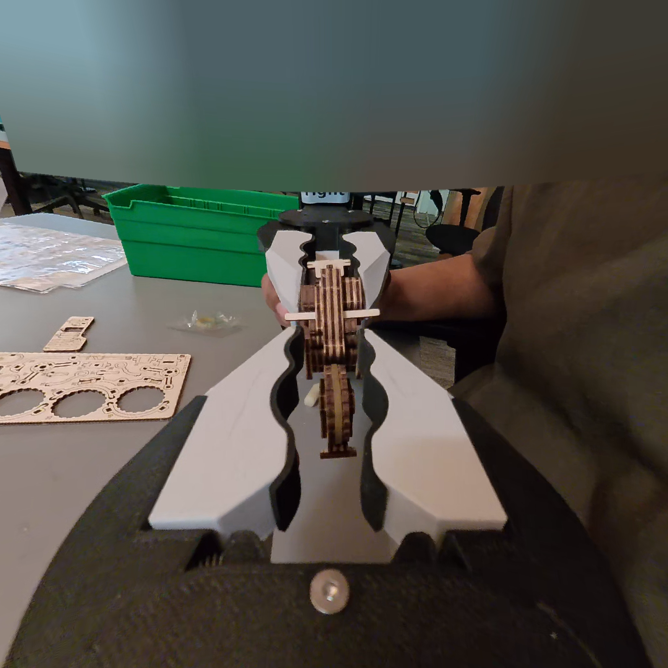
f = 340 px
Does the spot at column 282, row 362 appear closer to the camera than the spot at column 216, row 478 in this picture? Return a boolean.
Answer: False
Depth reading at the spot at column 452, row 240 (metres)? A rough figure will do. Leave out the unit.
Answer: 2.20
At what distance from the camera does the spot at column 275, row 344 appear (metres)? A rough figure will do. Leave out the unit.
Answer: 0.12
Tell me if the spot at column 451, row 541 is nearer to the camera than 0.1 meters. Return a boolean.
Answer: True
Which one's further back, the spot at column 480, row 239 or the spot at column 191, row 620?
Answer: spot at column 480, row 239
